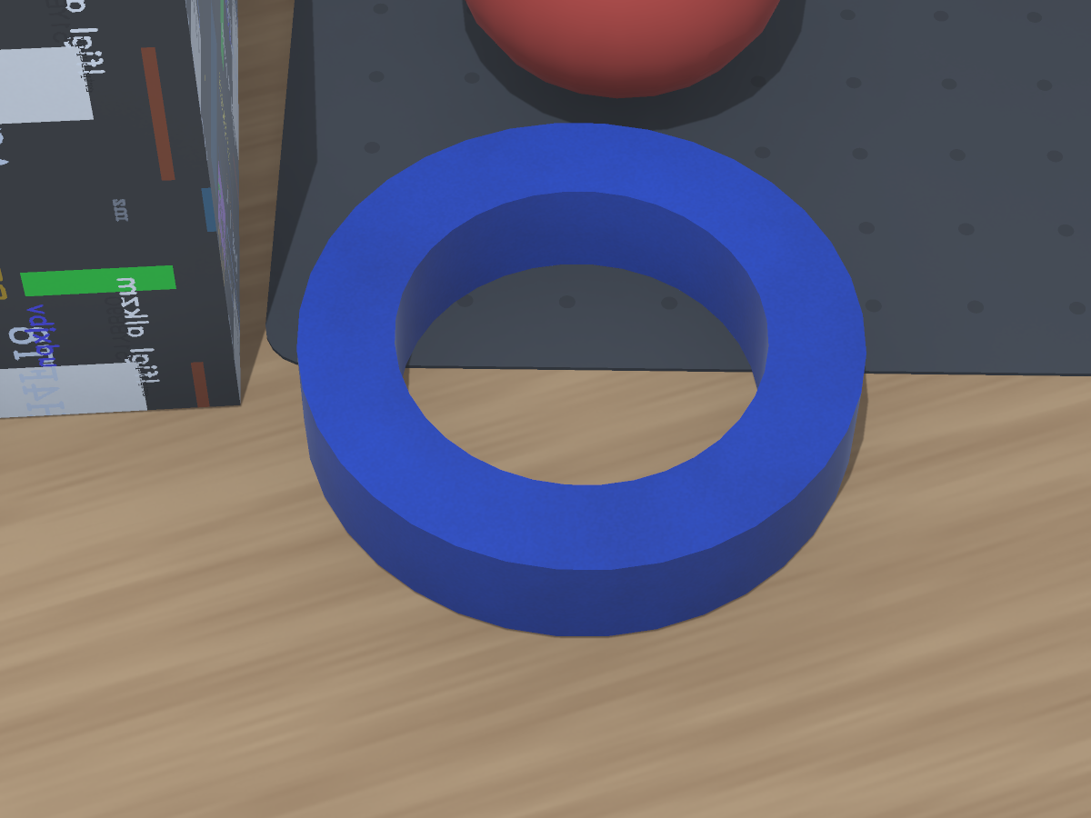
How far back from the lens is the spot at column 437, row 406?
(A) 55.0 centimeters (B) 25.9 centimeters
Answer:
A
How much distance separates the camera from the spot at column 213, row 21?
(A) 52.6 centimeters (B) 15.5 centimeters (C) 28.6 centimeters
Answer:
A
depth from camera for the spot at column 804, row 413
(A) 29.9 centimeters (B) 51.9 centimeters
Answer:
B
